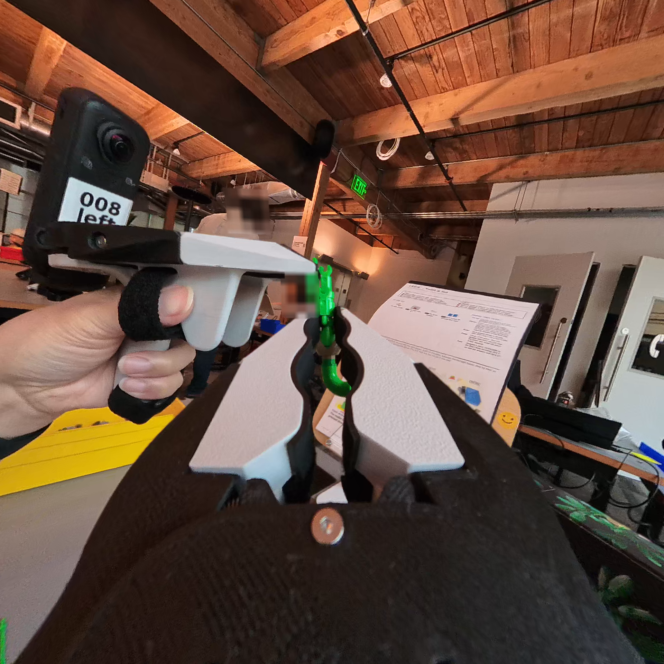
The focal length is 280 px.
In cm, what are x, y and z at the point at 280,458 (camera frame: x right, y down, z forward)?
(-1.2, 3.1, 6.8)

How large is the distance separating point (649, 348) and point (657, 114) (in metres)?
2.264

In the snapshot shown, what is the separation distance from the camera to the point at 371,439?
70 millimetres

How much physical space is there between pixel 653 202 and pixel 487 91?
241.6cm

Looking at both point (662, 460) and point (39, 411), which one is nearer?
point (39, 411)

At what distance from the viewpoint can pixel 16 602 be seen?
0.308 m

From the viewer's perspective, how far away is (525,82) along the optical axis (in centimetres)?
241.8

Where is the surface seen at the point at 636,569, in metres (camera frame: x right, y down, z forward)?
(0.235, 0.184, 0.215)

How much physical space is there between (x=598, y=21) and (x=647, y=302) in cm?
263.6

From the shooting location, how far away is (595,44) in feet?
6.890

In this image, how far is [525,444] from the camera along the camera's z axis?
138.4 centimetres

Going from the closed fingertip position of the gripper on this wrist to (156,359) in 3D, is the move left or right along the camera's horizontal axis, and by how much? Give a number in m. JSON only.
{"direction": "left", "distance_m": 0.104}

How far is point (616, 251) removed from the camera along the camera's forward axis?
3371 millimetres

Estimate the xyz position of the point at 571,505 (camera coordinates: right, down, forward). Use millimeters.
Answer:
(236, 171, 275)

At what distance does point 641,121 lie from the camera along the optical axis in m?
2.639

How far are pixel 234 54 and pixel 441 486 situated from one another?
12.376ft

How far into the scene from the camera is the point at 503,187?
416.7cm

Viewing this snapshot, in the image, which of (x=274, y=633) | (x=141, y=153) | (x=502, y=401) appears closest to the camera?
(x=274, y=633)

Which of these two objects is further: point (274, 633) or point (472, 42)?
point (472, 42)

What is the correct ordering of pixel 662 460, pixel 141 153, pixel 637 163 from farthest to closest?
1. pixel 637 163
2. pixel 662 460
3. pixel 141 153

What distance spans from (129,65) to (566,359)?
17.638 ft

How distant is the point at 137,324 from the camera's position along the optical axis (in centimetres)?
14.2

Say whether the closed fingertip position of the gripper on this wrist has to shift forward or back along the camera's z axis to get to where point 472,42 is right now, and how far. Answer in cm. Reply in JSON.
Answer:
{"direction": "forward", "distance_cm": 215.1}

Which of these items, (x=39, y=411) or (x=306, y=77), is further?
(x=306, y=77)

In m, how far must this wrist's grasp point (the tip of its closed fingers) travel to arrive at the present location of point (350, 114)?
4.323

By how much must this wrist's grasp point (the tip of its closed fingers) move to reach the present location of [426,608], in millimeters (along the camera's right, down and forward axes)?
(16, 54, -112)
